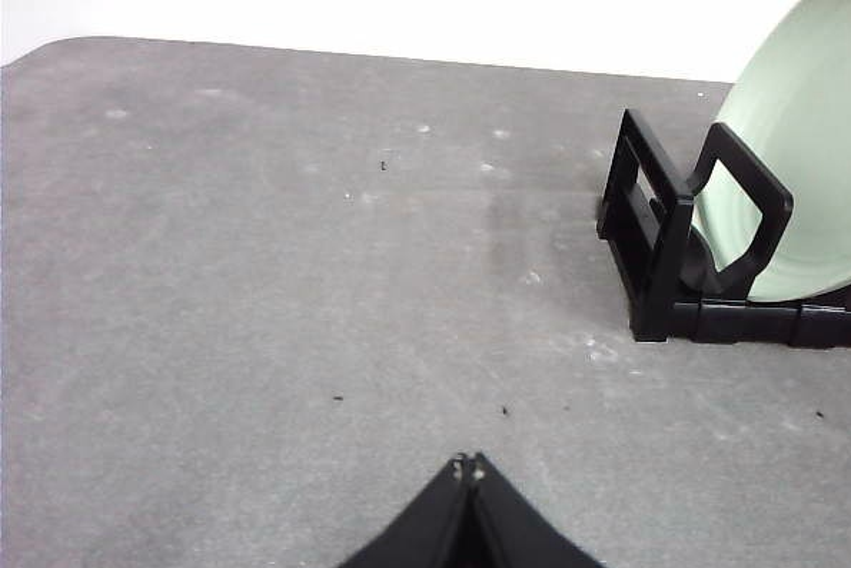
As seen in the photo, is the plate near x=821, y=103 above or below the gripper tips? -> Above
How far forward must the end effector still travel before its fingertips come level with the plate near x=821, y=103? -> 10.6 inches
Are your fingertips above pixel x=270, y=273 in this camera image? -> No
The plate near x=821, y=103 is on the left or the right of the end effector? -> Right
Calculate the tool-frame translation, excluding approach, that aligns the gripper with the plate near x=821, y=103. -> 7.7 inches to the right, 2.8 inches up
